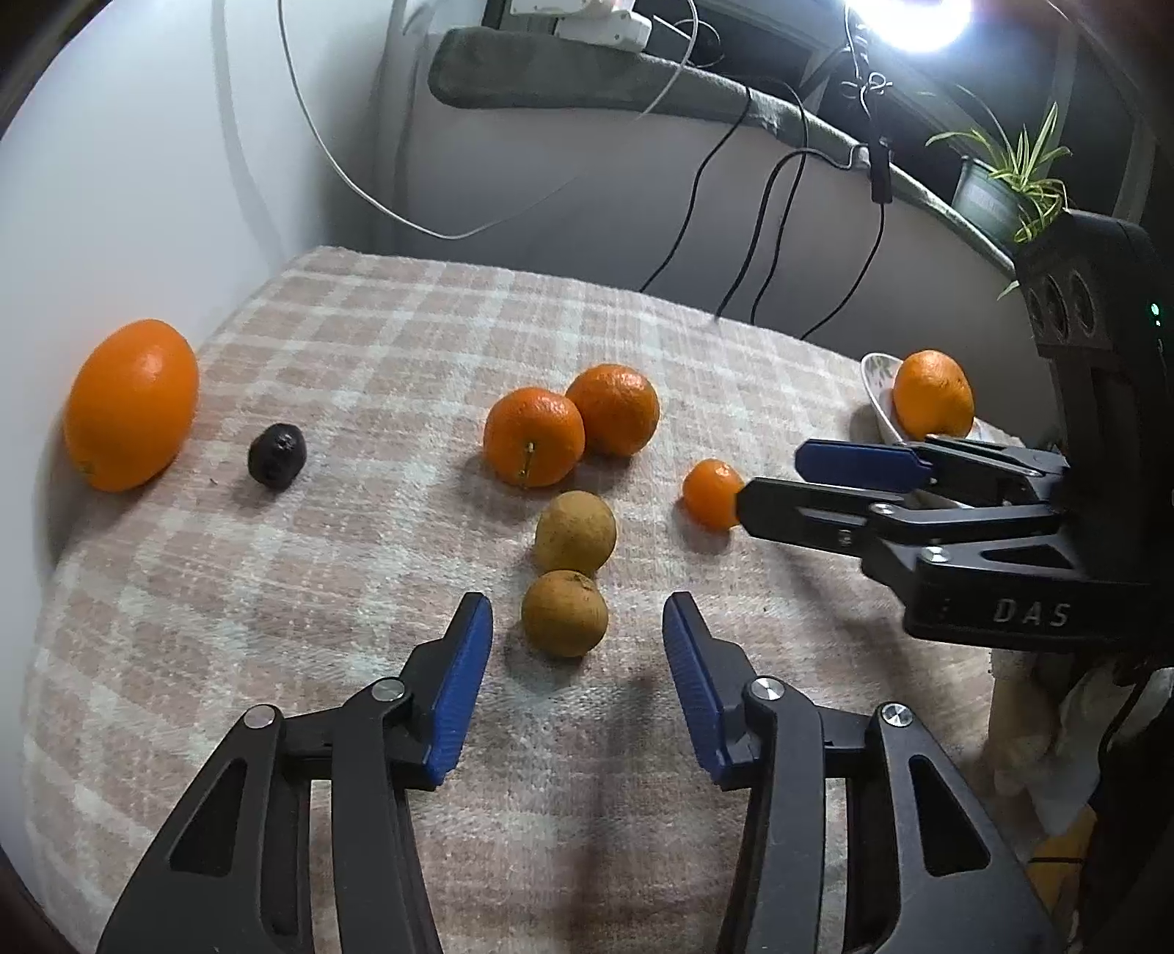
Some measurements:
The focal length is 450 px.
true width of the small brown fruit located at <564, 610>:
2.3 cm
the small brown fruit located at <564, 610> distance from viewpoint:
11.5 cm
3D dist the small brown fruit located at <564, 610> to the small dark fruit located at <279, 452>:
11.5 cm
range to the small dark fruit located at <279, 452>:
13.7 cm
